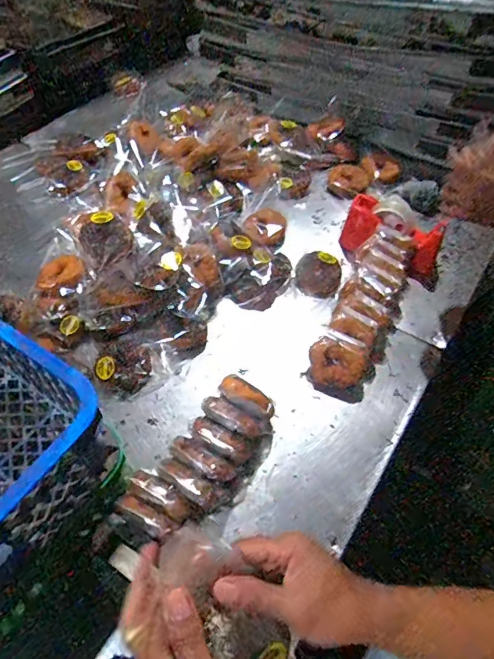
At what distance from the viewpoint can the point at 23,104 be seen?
1.245 metres

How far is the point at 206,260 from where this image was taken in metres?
0.809

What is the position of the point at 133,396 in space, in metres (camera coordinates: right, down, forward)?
(-0.193, 0.113, 0.750)

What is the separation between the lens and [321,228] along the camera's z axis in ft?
3.227

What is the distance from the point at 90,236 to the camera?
2.681ft

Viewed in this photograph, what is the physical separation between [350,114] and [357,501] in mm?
884

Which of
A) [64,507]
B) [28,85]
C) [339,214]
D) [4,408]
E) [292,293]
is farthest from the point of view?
[28,85]

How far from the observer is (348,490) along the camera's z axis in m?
0.665

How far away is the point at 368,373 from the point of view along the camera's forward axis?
2.494ft

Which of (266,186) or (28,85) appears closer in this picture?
(266,186)

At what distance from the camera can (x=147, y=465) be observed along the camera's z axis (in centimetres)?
68.9

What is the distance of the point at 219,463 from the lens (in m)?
0.605

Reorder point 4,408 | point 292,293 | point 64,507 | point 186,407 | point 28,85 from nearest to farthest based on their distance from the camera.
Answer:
point 64,507
point 4,408
point 186,407
point 292,293
point 28,85

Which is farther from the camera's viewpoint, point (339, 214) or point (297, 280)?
point (339, 214)

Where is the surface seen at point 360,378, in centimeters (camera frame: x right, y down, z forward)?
(19.3, 8.3, 75.3)

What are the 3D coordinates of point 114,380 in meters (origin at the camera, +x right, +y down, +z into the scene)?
(-0.223, 0.087, 0.743)

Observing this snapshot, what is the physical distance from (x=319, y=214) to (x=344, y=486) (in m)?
0.610

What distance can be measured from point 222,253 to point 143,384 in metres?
0.279

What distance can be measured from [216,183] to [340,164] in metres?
0.308

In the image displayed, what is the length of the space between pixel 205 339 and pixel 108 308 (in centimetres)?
18.2

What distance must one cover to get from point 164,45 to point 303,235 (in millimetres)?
744

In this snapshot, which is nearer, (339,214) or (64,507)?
(64,507)

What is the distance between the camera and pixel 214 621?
12.89 inches
